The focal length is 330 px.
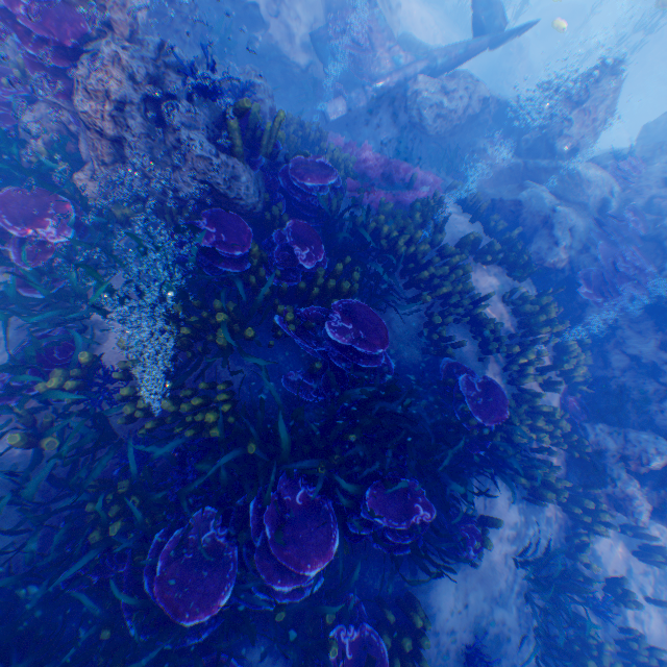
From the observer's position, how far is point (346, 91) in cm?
1202

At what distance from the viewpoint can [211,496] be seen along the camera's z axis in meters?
4.46

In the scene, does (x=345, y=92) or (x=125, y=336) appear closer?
(x=125, y=336)

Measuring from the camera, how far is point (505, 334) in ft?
26.0

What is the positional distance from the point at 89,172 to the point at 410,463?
22.1 feet

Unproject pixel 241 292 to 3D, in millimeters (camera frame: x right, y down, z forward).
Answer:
(-1337, -597, 4836)

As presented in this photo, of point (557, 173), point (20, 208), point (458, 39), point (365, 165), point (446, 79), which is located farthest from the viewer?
point (458, 39)

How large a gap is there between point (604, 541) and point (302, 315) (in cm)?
919

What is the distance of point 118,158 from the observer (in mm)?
4938

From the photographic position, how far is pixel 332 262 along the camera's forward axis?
5.98 meters

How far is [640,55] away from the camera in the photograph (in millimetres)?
29766

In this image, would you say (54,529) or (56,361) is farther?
(56,361)

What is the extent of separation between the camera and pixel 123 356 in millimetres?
5102

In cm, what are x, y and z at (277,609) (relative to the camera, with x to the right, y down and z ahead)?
(-74, 364, 440)

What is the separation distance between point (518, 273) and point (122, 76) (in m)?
8.56

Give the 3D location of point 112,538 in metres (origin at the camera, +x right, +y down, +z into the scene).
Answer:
(-2.84, 2.62, 4.27)

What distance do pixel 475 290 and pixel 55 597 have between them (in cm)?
885

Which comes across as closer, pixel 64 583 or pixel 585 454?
pixel 64 583

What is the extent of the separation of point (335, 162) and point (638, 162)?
10.2 metres

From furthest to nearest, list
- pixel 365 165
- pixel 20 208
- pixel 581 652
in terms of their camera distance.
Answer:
pixel 365 165
pixel 581 652
pixel 20 208

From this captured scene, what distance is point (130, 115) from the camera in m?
4.43

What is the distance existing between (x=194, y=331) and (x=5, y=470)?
2.90 metres

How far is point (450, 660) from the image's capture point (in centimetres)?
555
